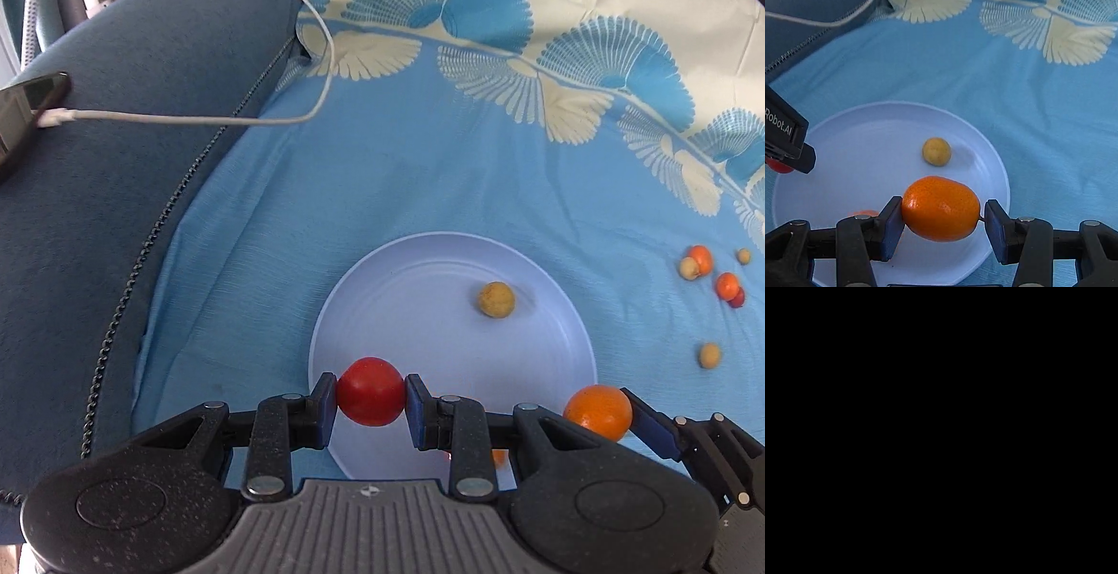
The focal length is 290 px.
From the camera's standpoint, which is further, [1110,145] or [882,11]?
[882,11]

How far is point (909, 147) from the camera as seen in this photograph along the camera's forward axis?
285mm

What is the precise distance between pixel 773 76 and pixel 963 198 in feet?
1.11

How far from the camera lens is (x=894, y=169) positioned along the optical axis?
0.27m

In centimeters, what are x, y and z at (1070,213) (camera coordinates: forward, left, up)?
(24.4, -11.6, -6.4)

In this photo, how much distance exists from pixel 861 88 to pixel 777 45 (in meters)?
0.14

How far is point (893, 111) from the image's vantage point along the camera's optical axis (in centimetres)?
30.1

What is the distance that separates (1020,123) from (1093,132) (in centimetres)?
9.1

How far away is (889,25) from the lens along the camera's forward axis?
483 millimetres

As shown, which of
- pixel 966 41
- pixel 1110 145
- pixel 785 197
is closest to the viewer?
pixel 785 197

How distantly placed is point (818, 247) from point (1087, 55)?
47.8 cm

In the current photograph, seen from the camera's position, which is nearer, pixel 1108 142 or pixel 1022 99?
pixel 1108 142

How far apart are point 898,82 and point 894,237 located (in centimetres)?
27.9

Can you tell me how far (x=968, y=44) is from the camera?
0.43m

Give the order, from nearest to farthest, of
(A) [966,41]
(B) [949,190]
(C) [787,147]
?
(C) [787,147] → (B) [949,190] → (A) [966,41]

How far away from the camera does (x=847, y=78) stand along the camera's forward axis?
1.216 feet

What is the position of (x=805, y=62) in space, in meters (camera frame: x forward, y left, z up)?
(0.383, 0.197, 0.115)

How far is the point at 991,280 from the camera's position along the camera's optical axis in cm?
20.4

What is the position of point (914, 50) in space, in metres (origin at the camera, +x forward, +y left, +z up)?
(0.421, 0.039, 0.137)

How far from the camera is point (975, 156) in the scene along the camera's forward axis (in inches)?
10.76

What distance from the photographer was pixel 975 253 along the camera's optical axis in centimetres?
20.6

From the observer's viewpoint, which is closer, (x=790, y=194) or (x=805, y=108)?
(x=790, y=194)

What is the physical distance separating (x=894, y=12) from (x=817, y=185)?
0.40m
